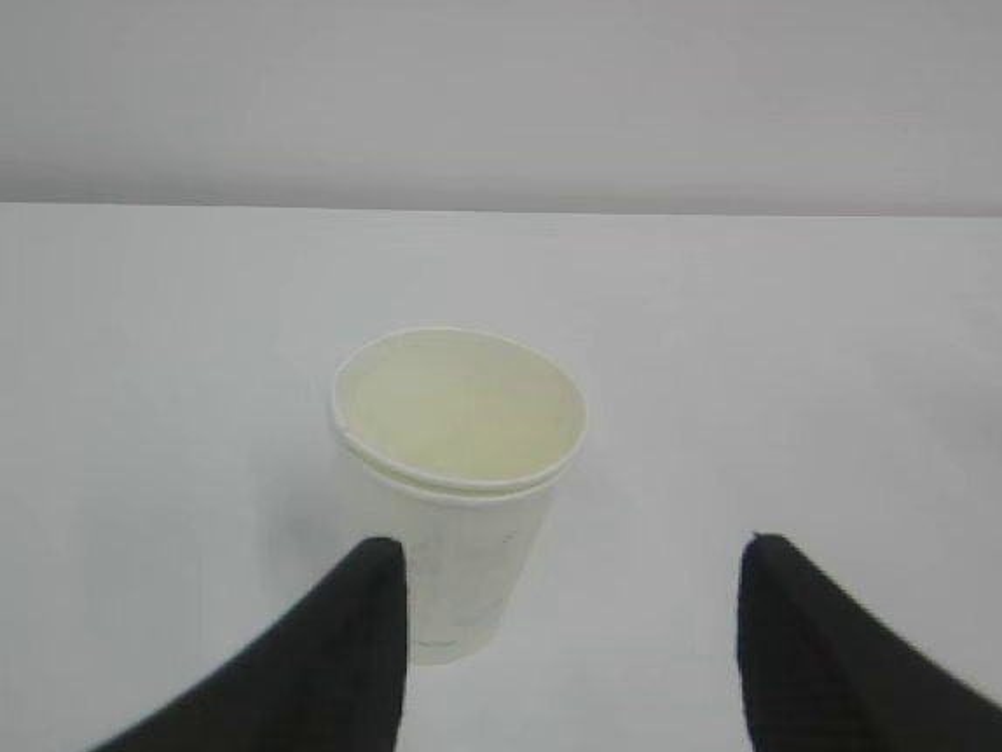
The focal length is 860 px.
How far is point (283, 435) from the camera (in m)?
0.330
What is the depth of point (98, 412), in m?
0.320
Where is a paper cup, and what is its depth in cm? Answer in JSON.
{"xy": [459, 424], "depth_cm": 27.6}
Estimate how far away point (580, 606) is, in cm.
29.1
